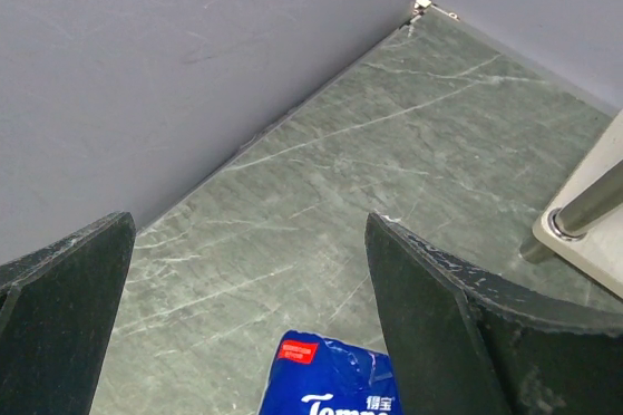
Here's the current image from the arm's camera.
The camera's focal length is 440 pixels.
Hey, can you tell me whether the gripper is to the left of the shelf post at 590,212? -> Yes
which direction does the blue roll at 339,394 need to go to line up with the gripper, right or left as seen in the picture? -> left
The blue roll at 339,394 remains still. In the picture, must the shelf post at 590,212 travel down or up to get to it? -> down
